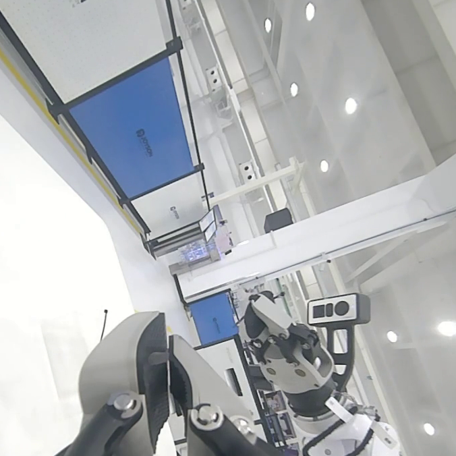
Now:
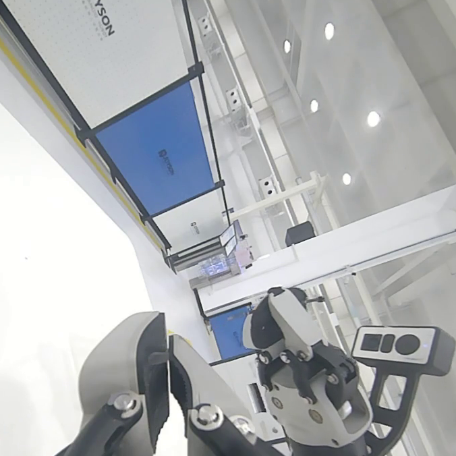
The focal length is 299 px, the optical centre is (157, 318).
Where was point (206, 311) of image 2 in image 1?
[186, 298]
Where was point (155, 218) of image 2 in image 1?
[133, 202]
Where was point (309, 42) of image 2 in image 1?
[290, 22]
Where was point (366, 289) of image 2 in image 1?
[340, 276]
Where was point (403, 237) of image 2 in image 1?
[375, 225]
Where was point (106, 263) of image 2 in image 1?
[83, 249]
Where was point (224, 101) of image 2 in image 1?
[204, 80]
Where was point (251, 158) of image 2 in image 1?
[231, 141]
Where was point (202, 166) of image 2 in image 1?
[181, 148]
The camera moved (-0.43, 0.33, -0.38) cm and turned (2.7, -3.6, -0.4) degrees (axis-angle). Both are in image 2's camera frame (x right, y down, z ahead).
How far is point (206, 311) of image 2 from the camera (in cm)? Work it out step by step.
Match in image 1: (186, 298)
Lens distortion: small
Corrected for the turn = (186, 298) rotated by (-2.7, 3.6, 0.4) degrees = (205, 312)
Shift in x = 205 − 206 = -1 px, too small to triangulate
Estimated depth ≈ 370.0 cm
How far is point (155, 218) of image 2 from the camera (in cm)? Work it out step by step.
Match in image 1: (133, 202)
Lens distortion: small
Corrected for the turn = (133, 202) rotated by (-2.7, 3.6, 0.4) degrees = (153, 218)
Shift in x = 153 − 155 = -2 px, too small to triangulate
Estimated depth ≈ 285.2 cm
